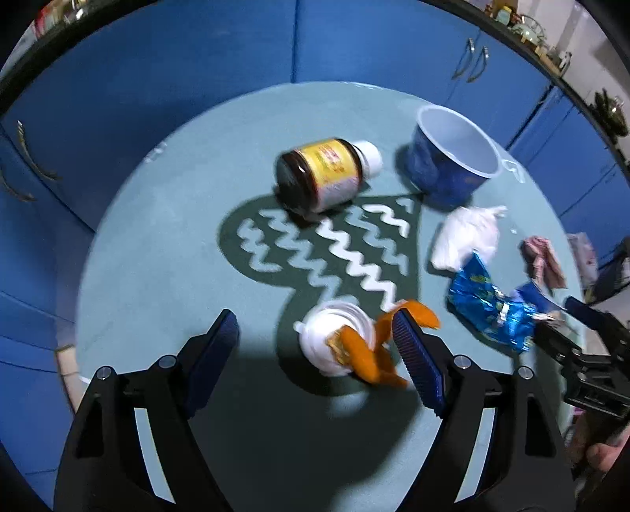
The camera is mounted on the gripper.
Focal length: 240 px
the small brown bottle range from camera: 132 mm.
width of the small brown bottle in scene: 41 mm.
the blue cup at 451,157 z distance from camera: 139 mm.
point-to-point distance the small brown bottle at 318,177–the blue cup at 451,157: 96 mm.
